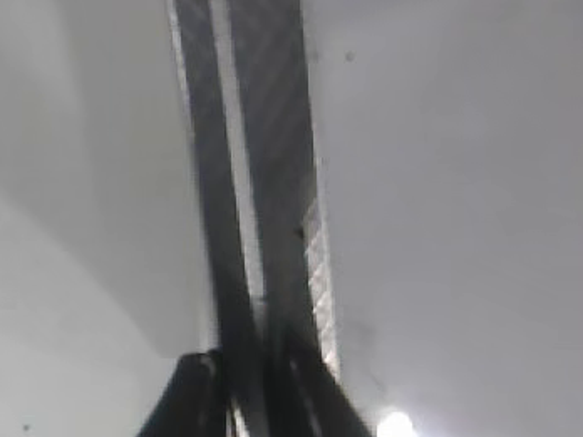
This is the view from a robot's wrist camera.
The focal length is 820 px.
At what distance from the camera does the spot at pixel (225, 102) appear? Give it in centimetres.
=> 12.2
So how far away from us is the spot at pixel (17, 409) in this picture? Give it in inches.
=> 5.6
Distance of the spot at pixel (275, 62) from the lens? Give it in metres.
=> 0.120
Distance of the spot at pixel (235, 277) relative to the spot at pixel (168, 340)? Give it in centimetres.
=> 1.8
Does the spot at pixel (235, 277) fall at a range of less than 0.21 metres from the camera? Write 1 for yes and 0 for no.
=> 1
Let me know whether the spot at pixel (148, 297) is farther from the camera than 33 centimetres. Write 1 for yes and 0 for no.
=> 0
